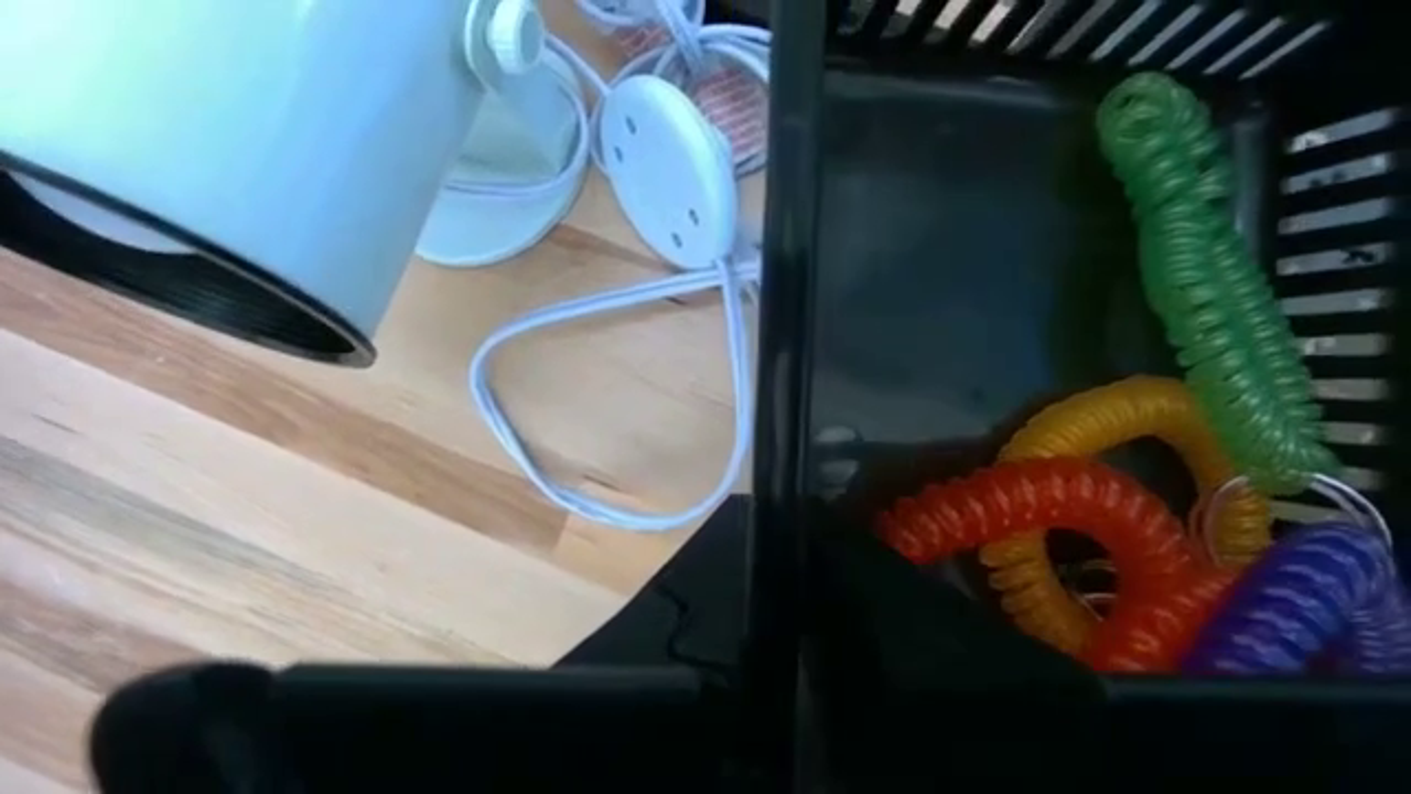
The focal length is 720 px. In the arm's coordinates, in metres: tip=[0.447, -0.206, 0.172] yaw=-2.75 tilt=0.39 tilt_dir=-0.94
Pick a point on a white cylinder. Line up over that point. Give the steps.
White cylinder: at (252, 122)
Spot straight below the gripper: (777, 454)
Gap right in the picture: about -0.101 m
Gap up in the picture: about 0.073 m
Picture right, in the arm's axes = (cos(yaw), sin(yaw)) = (cos(-2.75), sin(-2.75)) = (-0.924, -0.382)
Picture up, in the arm's axes = (-sin(yaw), cos(yaw)) = (0.382, -0.924)
Move = gap right * picture right + gap up * picture up = -0.101 * (-0.924, -0.382) + 0.073 * (0.382, -0.924) = (0.121, -0.029) m
Goal = tip + move = (0.447, -0.206) + (0.121, -0.029) = (0.568, -0.235) m
Distance to move = sqrt(0.121^2 + (-0.029)^2) = 0.124 m
Already lined up (within 0.02 m)? 0.124 >= 0.02, so no
